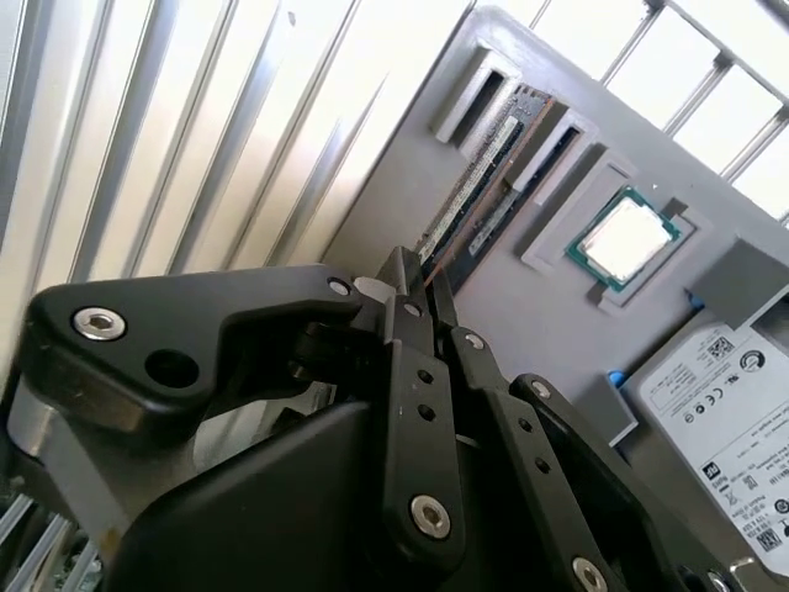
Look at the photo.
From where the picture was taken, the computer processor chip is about 0.210 m away.
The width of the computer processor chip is 0.036 m.
